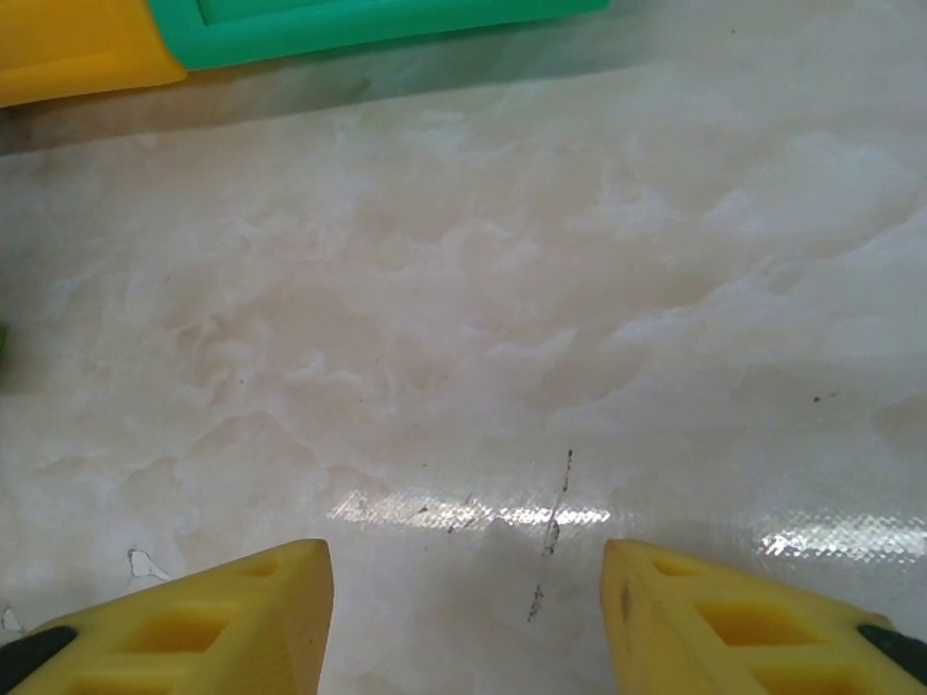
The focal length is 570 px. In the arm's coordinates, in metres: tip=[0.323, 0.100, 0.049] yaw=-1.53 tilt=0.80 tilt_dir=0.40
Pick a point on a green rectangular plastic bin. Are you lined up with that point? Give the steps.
Green rectangular plastic bin: at (207, 32)
Where the gripper would land if it went straight down: (524, 554)
Gap right in the picture ≈ -0.072 m
Gap up in the picture ≈ 0.134 m
Picture right, in the arm's axes = (cos(yaw), sin(yaw)) = (cos(-1.53), sin(-1.53)) = (0.041, -0.999)
Picture up, in the arm's axes = (-sin(yaw), cos(yaw)) = (0.999, 0.041)
Move = gap right × picture right + gap up × picture up = -0.072 × (0.041, -0.999) + 0.134 × (0.999, 0.041) = (0.131, 0.077) m
Target = tip + move = (0.323, 0.100) + (0.131, 0.077) = (0.454, 0.177) m
Distance to move = √(0.131² + 0.077²) = 0.152 m
Lined up (within 0.02 m)? 0.152 ≥ 0.02, so no
